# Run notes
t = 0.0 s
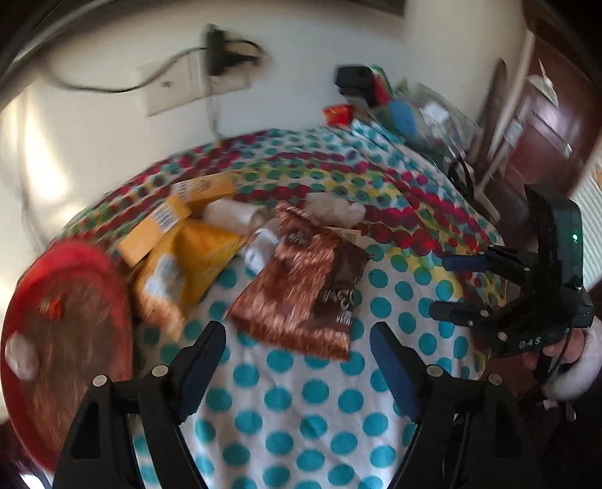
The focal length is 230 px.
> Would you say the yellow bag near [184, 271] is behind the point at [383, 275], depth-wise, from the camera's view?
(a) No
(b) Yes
a
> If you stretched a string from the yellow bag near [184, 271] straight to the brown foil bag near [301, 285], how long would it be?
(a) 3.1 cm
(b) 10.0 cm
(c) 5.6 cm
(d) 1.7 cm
b
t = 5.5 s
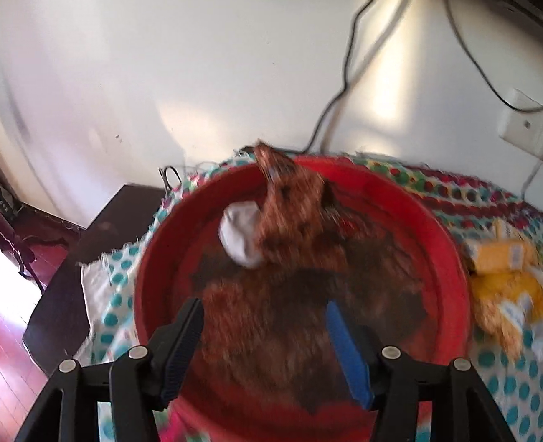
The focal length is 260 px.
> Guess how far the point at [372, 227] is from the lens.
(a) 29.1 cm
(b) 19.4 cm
a
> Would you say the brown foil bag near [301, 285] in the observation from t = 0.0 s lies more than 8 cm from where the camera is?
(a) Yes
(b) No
a
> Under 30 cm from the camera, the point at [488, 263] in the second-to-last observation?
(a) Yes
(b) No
a
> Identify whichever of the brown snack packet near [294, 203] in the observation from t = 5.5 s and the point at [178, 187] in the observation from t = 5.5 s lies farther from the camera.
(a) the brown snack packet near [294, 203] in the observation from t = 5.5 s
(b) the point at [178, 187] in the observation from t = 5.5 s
b
